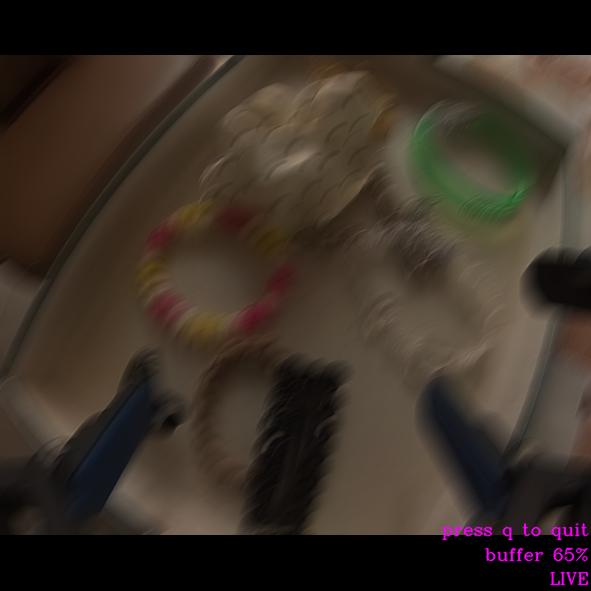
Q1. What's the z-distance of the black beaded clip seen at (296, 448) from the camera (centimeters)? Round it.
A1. 12

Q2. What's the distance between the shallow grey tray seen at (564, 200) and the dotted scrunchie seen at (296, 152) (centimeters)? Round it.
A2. 16

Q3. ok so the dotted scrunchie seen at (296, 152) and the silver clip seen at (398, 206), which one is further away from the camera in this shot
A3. silver clip

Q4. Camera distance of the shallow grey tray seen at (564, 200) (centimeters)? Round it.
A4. 14

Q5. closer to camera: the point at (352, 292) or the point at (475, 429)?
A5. point at (475, 429)

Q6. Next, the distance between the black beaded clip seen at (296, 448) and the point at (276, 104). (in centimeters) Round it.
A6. 16

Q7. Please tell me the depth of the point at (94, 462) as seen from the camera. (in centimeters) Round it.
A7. 7

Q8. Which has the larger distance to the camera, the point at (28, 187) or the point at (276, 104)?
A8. point at (28, 187)

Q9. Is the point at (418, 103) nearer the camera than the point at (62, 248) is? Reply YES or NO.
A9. YES

